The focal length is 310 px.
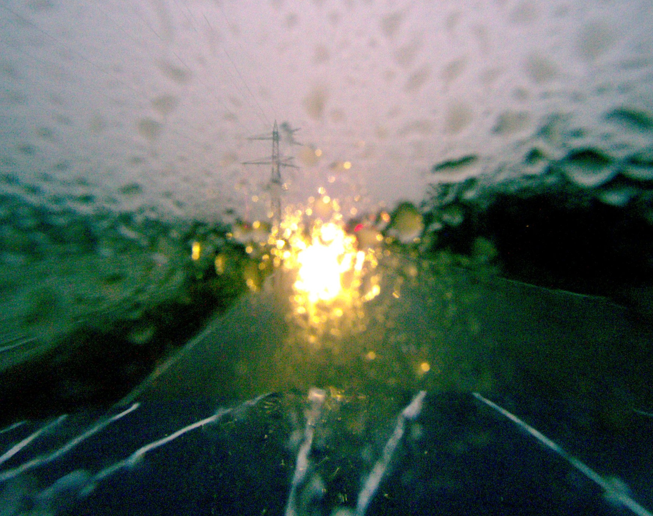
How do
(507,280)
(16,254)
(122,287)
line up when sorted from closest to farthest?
(507,280) → (122,287) → (16,254)

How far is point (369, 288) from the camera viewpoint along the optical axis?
9.41 m

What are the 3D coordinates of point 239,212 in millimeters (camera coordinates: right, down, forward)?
(-4984, -2658, 17256)

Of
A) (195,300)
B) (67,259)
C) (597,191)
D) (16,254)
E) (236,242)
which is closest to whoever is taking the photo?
(195,300)

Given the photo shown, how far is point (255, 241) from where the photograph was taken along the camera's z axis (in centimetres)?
1967

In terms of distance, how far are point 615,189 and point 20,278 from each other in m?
49.5

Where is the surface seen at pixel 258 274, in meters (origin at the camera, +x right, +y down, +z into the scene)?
(-2.92, 0.69, 13.03)

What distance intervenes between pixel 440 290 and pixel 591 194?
26.3ft

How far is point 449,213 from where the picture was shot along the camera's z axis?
84.0ft

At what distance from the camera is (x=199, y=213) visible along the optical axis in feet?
48.5

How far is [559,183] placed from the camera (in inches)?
558

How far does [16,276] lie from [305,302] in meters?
43.6

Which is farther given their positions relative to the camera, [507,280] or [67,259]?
[67,259]

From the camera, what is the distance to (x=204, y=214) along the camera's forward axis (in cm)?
1498

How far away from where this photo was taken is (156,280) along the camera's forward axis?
30.9 metres

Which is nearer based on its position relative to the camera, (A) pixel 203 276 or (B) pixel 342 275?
(B) pixel 342 275

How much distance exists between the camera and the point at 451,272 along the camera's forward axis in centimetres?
1288

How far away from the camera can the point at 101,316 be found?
16.6 metres

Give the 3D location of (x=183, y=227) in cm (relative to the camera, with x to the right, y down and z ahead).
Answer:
(-690, -148, 1456)

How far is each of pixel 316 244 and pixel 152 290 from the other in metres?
14.8

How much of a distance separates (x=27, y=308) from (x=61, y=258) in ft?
171

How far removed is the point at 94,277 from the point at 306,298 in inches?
1400

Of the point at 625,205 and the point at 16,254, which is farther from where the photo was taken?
the point at 16,254
